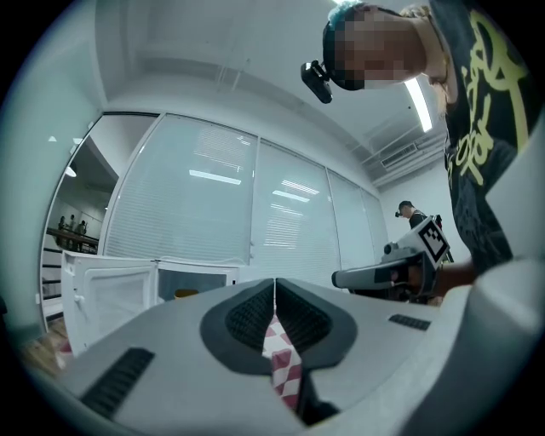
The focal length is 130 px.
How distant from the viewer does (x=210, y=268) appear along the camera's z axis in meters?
0.466

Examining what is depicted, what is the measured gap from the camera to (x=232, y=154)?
1.120m

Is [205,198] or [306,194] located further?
[306,194]

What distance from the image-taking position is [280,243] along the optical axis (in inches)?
42.48

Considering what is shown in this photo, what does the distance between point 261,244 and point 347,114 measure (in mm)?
2586

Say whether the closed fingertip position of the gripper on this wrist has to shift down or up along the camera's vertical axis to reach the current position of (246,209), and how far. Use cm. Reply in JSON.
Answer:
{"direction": "up", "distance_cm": 12.4}

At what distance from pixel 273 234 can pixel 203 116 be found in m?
1.469

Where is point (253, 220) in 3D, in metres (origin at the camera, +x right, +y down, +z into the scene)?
(-0.183, 0.027, 1.027)

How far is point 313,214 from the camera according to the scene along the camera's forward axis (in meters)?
1.373

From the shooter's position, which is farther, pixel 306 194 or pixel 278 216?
pixel 306 194

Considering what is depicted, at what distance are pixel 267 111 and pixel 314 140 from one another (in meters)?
0.882

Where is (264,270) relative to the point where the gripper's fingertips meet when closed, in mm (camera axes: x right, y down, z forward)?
(-97, 355, 836)

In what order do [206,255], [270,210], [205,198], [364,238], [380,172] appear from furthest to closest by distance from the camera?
[380,172] → [364,238] → [270,210] → [205,198] → [206,255]

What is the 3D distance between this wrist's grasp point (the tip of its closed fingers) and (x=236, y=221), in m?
0.910

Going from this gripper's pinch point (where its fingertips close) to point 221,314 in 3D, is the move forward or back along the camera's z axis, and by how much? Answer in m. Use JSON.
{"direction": "back", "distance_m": 0.053}

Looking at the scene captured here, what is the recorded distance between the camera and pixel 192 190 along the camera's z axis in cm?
86.2

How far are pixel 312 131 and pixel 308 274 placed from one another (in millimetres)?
2288

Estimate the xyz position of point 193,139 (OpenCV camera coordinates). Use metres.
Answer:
(-0.767, -0.733, 0.967)

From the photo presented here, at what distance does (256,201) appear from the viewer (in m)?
1.094

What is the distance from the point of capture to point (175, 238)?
72.7 cm

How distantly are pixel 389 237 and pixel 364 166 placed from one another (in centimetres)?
185.2

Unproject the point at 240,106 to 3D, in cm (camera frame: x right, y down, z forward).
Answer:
(-47.8, -151.1, 137.7)

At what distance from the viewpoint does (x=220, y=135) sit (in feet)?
3.664

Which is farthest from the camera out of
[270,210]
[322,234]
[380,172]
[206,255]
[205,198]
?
[380,172]

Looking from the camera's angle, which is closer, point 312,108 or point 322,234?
point 322,234

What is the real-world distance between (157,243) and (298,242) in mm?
1109

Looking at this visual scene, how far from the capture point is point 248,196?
107.6 cm
